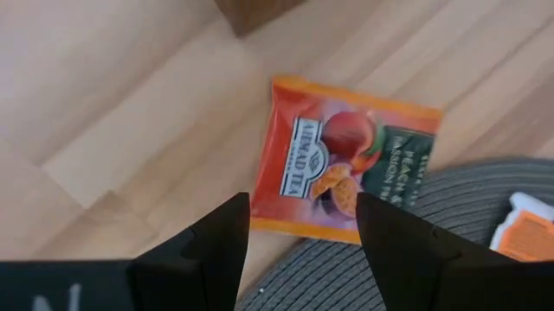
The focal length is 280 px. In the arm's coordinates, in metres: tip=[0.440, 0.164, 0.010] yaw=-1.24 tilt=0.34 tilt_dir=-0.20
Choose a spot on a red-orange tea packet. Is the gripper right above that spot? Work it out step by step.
Red-orange tea packet: pixel (346, 168)
Going straight down, the gripper lands at: (298, 201)
Error right in the image ≈ 0.022 m
Error up in the image ≈ 0.014 m
Image right, in the arm's axes = (cos(yaw), sin(yaw)) = (cos(-1.24), sin(-1.24)) = (0.325, -0.946)
Image up, in the arm's axes = (-sin(yaw), cos(yaw)) = (0.946, 0.325)
Move = error right × image right + error up × image up = 0.022 × (0.325, -0.946) + 0.014 × (0.946, 0.325) = (0.020, -0.016) m
Target = tip + move = (0.440, 0.164) + (0.020, -0.016) = (0.460, 0.148) m
Length of the move = √(0.020² + (-0.016)²) = 0.026 m
Lined up (within 0.02 m)? 0.026 ≥ 0.02, so no
